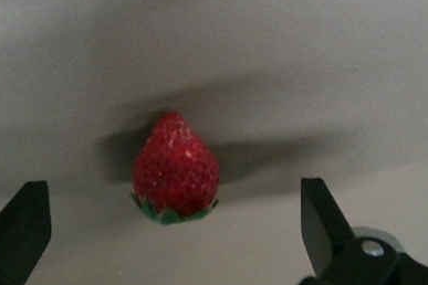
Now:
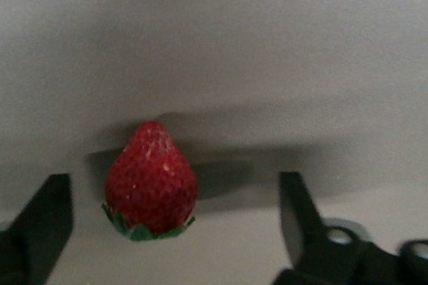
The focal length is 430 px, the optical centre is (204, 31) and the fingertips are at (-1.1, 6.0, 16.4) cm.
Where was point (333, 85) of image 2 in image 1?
[340, 66]
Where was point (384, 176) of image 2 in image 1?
[395, 150]
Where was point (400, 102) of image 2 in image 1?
[406, 78]
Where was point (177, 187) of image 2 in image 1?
[200, 171]
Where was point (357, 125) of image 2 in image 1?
[366, 103]
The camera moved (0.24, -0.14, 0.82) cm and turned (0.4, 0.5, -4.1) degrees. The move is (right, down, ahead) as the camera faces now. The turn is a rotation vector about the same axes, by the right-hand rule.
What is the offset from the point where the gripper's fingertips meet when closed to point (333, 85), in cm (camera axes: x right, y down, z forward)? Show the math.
Same point in image 1: (340, 66)
Lens distortion: small
With the camera's turn undone = (340, 66) rotated by (-0.4, -0.5, 4.1) degrees = (333, 78)
Disparity in y = 78 - 85 = -7 px, too small to triangulate
Depth ≈ 15.0 cm
Right of the camera = (x - centre x) * depth / focal length = (333 - 204) * 15.0 / 430 = 4.5 cm
Down from the camera = (y - centre y) * depth / focal length = (85 - 31) * 15.0 / 430 = 1.9 cm
From the fingertips = (right, down, depth) - fingertips = (4.5, 1.9, 15.0) - (-1.1, 6.0, 16.4) = (5.6, -4.1, -1.4) cm
Between the fingers? no
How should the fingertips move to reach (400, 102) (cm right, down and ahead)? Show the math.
Same point in image 1: (406, 78)
Lens distortion: small
With the camera's turn undone = (406, 78) rotated by (-0.4, -0.5, 4.1) degrees = (398, 95)
Disparity in y = 95 - 102 = -7 px, too small to triangulate
Depth ≈ 15.2 cm
Right of the camera = (x - centre x) * depth / focal length = (400 - 204) * 15.2 / 430 = 6.9 cm
Down from the camera = (y - centre y) * depth / focal length = (102 - 31) * 15.2 / 430 = 2.5 cm
From the fingertips = (right, down, depth) - fingertips = (6.9, 2.5, 15.2) - (-1.1, 6.0, 16.4) = (8.0, -3.5, -1.2) cm
Between the fingers? no
